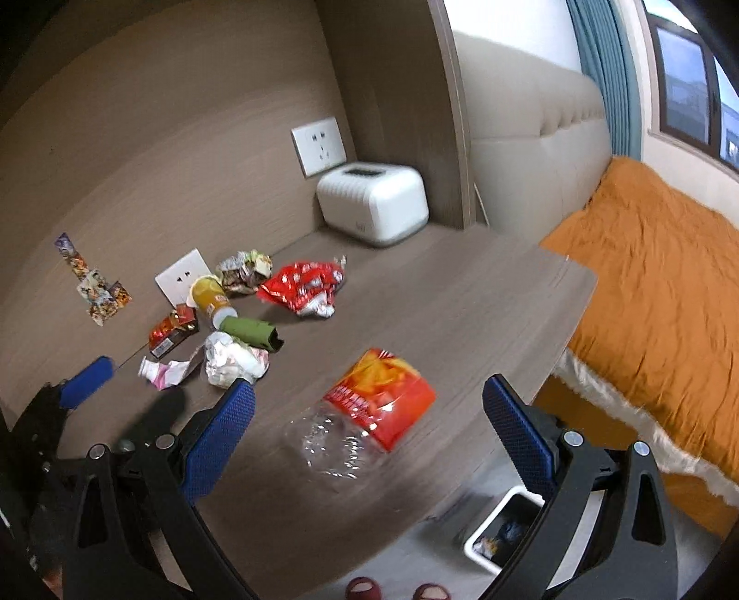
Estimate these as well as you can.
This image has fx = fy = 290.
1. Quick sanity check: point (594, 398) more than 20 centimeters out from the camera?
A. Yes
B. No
A. Yes
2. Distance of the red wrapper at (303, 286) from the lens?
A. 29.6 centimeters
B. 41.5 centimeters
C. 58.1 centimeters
A. 29.6 centimeters
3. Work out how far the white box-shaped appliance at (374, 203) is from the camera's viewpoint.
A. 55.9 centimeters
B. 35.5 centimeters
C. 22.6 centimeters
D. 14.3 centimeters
B. 35.5 centimeters
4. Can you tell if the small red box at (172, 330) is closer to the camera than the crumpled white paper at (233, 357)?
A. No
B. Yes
A. No
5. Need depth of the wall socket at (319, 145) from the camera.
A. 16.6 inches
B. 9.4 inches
A. 16.6 inches
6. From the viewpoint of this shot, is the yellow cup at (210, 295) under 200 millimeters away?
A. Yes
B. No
B. No
